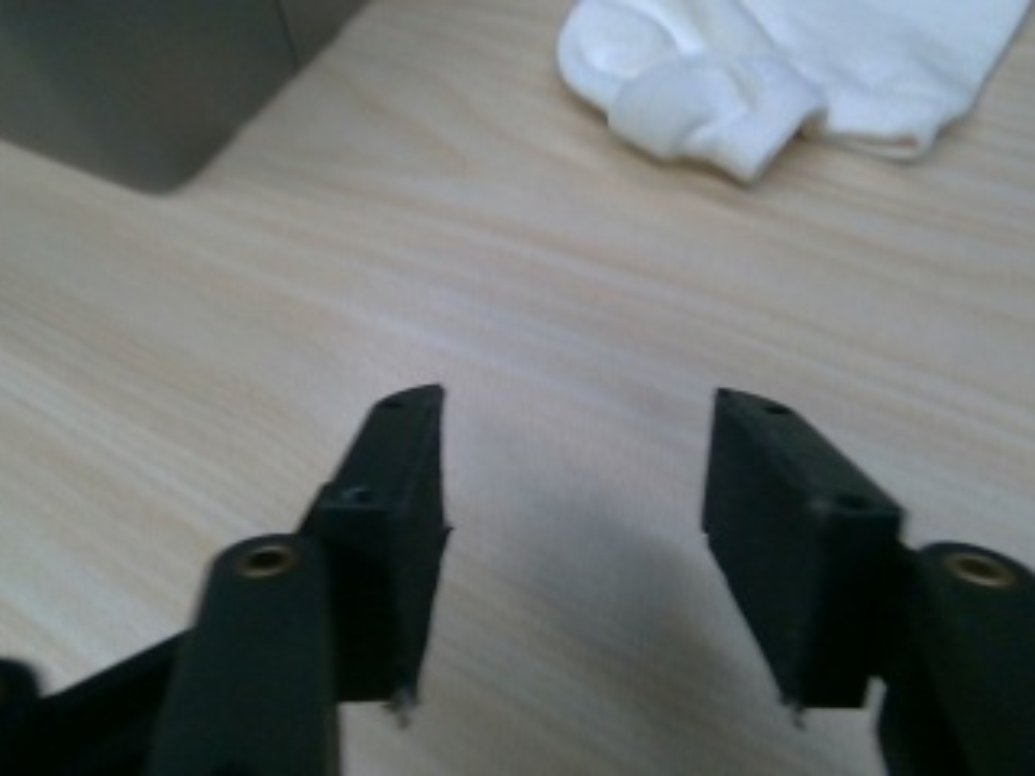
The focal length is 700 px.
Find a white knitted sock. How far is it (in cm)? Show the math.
Position in the image: (709, 75)
Opposite edges: (577, 90), (975, 90)
Span in the image = 975 - 577 = 398 px
Real span ≈ 9.8 cm
Distance = focal length * real span / span in the image = 700 * 9.8 / 398 = 17.2 cm
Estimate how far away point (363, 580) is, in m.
0.072
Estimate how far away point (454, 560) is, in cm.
12.9
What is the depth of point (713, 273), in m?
0.155
